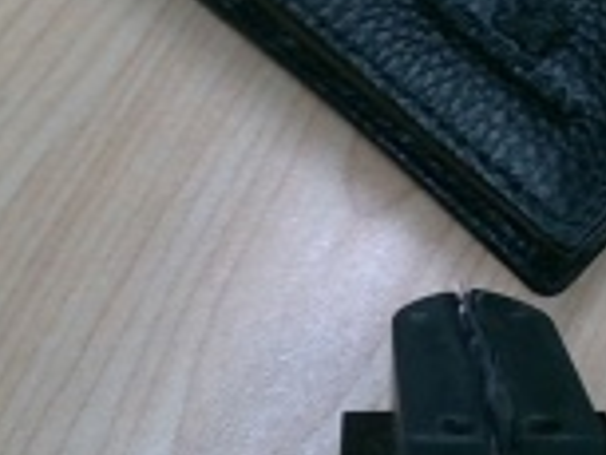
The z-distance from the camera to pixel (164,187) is 132 mm.
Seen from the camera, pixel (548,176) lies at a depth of 111 mm.
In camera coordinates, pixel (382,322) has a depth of 120 mm.
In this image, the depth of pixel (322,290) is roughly 123 mm.
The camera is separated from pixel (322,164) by 131 mm.
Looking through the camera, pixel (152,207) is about 131 mm away.
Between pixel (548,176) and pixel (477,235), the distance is 15 mm.
